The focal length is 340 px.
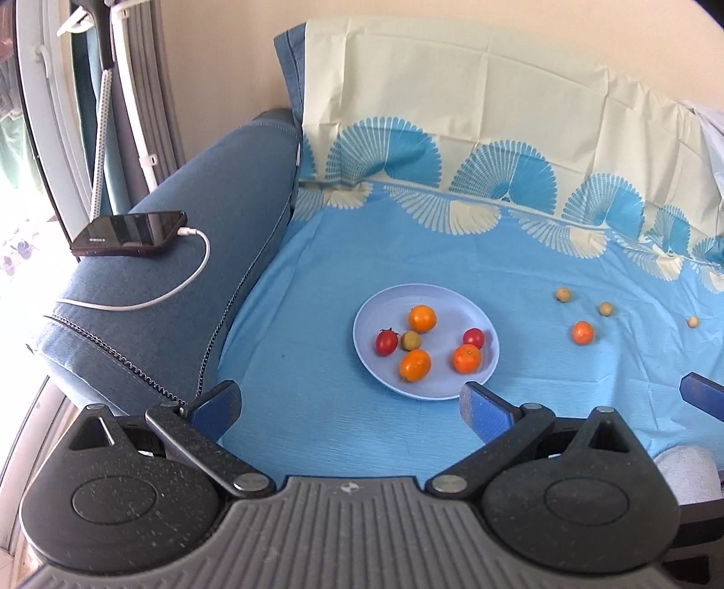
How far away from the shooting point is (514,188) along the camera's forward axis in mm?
687

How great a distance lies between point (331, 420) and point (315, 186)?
527 millimetres

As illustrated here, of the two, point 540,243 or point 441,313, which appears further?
point 540,243

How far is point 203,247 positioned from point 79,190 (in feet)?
2.815

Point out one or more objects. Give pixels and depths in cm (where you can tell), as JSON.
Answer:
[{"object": "white charging cable", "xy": [178, 287]}, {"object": "lone small orange", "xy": [582, 333], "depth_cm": 43.4}, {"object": "blue fabric sofa armrest", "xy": [190, 253], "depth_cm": 34.1}, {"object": "plastic plate", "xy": [484, 362], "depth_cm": 41.0}, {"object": "dark smartphone", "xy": [129, 233], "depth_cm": 32.6}]

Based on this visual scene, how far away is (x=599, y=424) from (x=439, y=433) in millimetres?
302

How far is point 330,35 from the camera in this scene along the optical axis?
0.555 metres

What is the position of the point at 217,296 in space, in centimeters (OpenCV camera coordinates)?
(-17.2, -0.9, 40.4)

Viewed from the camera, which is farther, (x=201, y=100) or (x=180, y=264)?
(x=201, y=100)

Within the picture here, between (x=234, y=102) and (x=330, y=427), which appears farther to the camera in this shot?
(x=234, y=102)

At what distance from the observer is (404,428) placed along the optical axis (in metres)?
0.359

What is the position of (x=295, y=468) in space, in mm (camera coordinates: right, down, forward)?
(-61, 174, 322)

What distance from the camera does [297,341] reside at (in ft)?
1.451

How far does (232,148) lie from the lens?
55.5 cm

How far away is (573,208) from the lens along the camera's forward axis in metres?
0.678

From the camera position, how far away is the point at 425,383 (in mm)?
397

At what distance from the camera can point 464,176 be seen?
2.264 feet

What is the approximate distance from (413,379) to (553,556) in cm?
36.0
